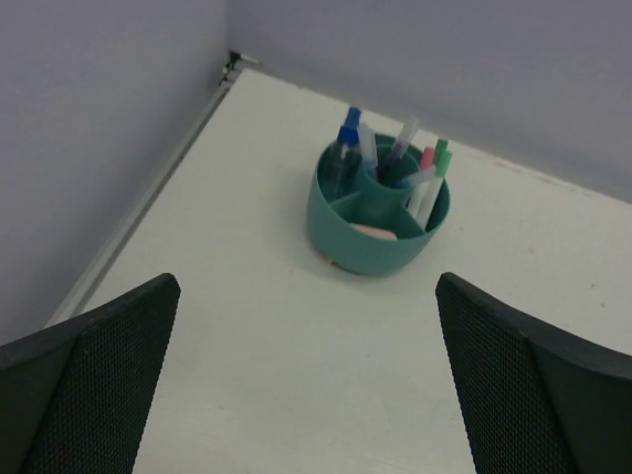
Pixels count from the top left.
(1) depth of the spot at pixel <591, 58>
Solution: Maybe 54.5cm.
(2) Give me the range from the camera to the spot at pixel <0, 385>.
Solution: The spot at pixel <0, 385> sits about 7.1cm away.
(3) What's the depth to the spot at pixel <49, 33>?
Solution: 32.7cm from the camera.
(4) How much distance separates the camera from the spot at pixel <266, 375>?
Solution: The depth is 42.1cm.
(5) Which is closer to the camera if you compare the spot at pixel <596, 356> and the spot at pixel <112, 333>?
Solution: Closer: the spot at pixel <596, 356>
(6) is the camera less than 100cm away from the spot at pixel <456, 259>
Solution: Yes.
